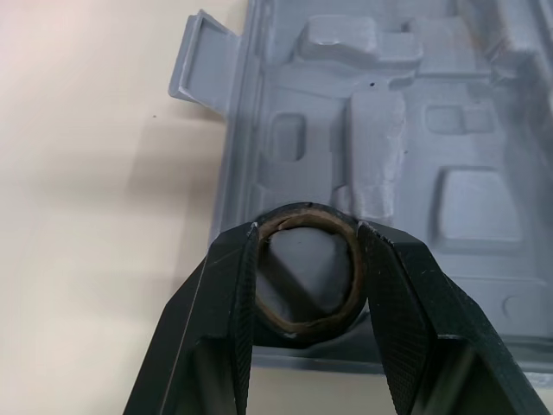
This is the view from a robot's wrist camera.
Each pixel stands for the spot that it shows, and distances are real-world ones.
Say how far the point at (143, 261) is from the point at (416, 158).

Approximately 10.5 cm.

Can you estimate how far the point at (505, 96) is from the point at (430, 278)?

I'd say 10.7 cm.

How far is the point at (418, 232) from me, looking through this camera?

11.1 cm or so.

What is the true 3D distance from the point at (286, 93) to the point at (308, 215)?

Roughly 5.7 cm in a straight line.

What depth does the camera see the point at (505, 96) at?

13.2 cm, roughly.

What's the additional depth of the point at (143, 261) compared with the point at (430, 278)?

5.1 cm.

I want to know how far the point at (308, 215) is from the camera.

Approximately 11.1 cm.

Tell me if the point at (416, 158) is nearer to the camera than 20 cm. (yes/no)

Yes.

